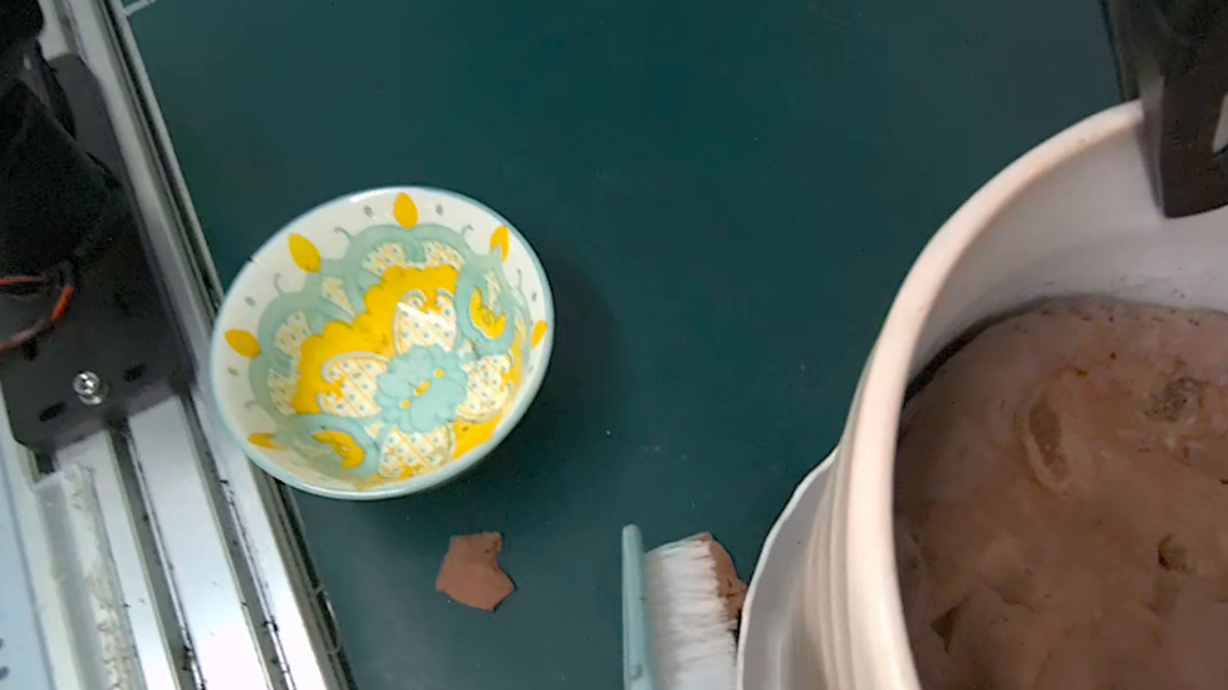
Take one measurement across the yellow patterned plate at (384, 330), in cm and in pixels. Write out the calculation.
Physical size ≈ 11.7 cm
Opposite edges: (296, 220), (471, 465)
Size in pixels = √((471 − 296)² + (465 − 220)²) = 301 px
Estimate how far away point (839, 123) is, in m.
0.417
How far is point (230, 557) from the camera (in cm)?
34.1
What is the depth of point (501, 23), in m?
0.455
